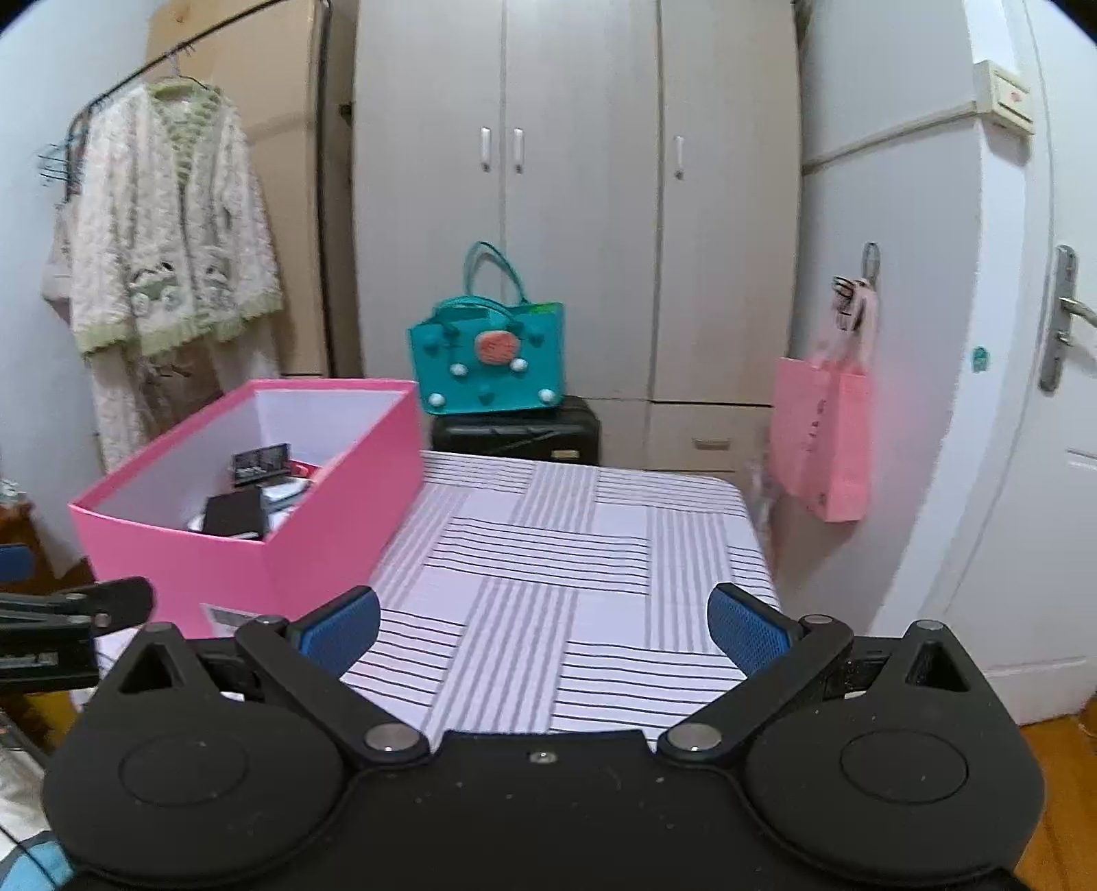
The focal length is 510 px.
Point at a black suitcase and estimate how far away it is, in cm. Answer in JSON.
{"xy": [565, 431], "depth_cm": 101.1}
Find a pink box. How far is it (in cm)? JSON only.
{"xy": [146, 536], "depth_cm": 23.9}
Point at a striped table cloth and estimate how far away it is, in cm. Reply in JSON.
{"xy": [542, 595], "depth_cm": 37.1}
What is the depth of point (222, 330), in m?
0.993
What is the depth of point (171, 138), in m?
0.706
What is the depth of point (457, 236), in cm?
102.7
